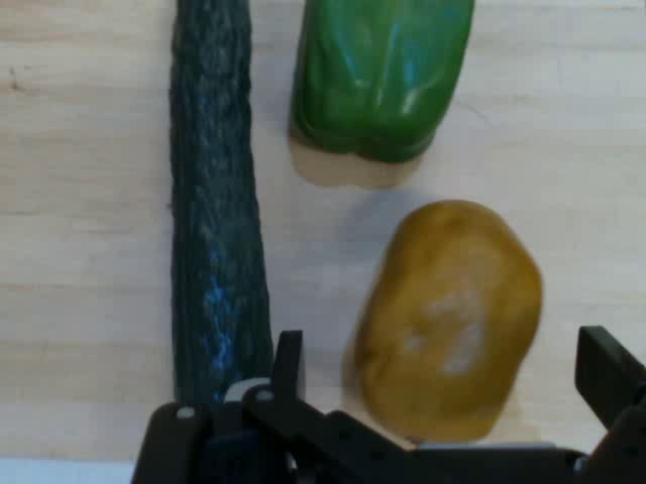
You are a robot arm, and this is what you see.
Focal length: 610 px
- As seen in the photo, which lies farther from the camera: the long dark green cucumber seen at x=215, y=202 or the yellow-brown toy pepper seen at x=449, y=319? Answer in a sentence.
- In this photo, of the long dark green cucumber seen at x=215, y=202 and the yellow-brown toy pepper seen at x=449, y=319, the more distant one is the long dark green cucumber.
- What margin of depth does pixel x=137, y=179 have over the green toy bell pepper seen at x=381, y=76 in millimetres? A rough figure will do. Answer in a sentence.
- Pixel x=137, y=179 is more remote from the camera than the green toy bell pepper seen at x=381, y=76 by 52 millimetres.
- What's the z-distance of pixel x=72, y=175 from the camera in millimetres? A rough figure will do. Answer in a sentence.
- Pixel x=72, y=175 sits 282 millimetres from the camera.
